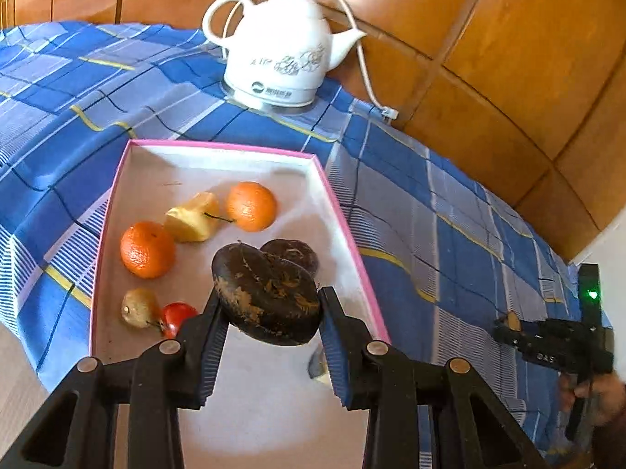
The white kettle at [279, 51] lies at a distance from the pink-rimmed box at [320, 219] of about 226 mm.
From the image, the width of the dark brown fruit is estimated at 43 mm.
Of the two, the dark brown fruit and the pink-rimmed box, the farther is the pink-rimmed box.
